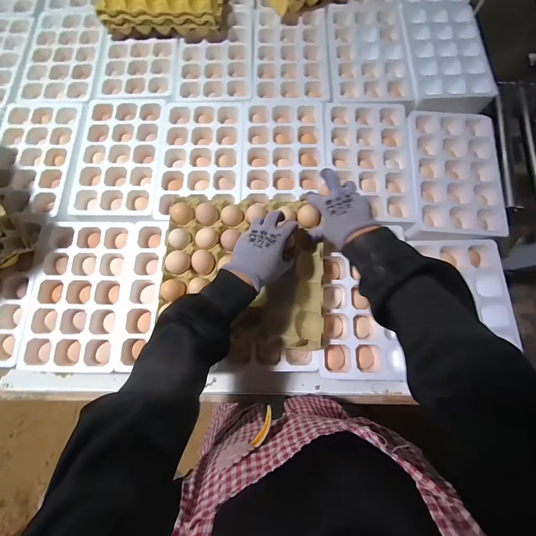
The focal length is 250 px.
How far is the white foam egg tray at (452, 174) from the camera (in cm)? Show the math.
Edge pixels: (457, 114), (457, 238)
Actual span ≈ 27.6 cm
Span in the image = 238 - 114 = 124 px
Distance = focal length × actual span / span in the image = 250 × 27.6 / 124 = 55.6 cm
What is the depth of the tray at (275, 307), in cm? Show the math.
Edge pixels: (162, 273), (323, 273)
Actual span ≈ 30.6 cm
Span in the image = 323 - 162 = 161 px
Distance = focal length × actual span / span in the image = 250 × 30.6 / 161 = 47.5 cm
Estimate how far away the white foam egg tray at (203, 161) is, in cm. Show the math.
Edge pixels: (167, 106), (166, 214)
Actual span ≈ 24.9 cm
Span in the image = √((167 - 166)² + (214 - 106)²) = 108 px
Distance = focal length × actual span / span in the image = 250 × 24.9 / 108 = 57.6 cm
